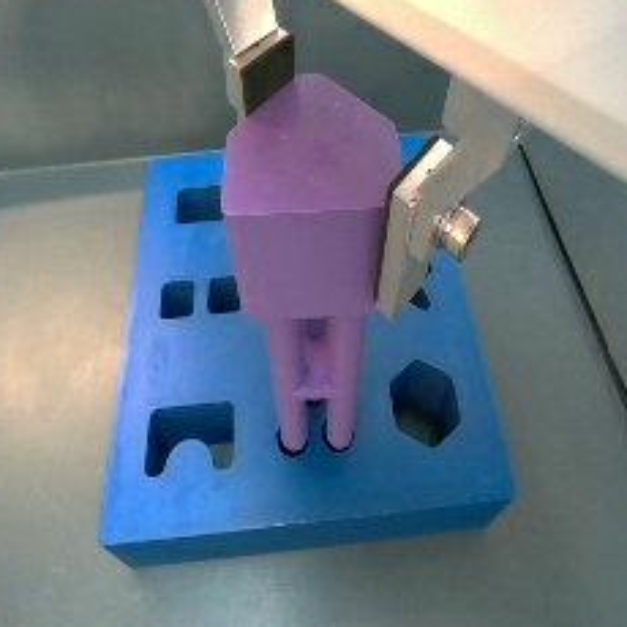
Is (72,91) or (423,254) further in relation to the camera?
(72,91)

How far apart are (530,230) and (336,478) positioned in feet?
0.858

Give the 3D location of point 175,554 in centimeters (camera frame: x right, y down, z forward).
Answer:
(-8.0, 10.6, 24.5)

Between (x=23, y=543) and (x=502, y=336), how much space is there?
35.4 centimetres

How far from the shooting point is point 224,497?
0.756ft

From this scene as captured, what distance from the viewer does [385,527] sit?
0.244m

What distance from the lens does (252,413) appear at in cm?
25.2

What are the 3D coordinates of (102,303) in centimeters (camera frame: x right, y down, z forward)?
(-17.4, -0.6, 34.5)

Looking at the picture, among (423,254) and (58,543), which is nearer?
(423,254)

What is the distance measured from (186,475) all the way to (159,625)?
7.5 centimetres

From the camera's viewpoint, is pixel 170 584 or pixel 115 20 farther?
pixel 115 20

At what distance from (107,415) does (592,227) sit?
0.389 meters

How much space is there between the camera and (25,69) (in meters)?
0.363

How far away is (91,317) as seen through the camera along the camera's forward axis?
0.339 m

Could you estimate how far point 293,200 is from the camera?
5.20 inches

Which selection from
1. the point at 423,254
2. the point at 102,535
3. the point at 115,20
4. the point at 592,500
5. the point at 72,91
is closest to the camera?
the point at 423,254

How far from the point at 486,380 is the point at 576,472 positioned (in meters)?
0.091

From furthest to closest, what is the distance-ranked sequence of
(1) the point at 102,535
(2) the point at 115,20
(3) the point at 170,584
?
(2) the point at 115,20
(3) the point at 170,584
(1) the point at 102,535

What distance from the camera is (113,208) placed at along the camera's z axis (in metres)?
0.390

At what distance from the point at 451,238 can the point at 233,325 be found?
0.185 meters

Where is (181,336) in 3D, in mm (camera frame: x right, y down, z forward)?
(-86, 11, 274)

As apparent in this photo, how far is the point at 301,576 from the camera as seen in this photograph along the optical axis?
0.260 meters

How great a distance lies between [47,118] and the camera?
1.277 feet
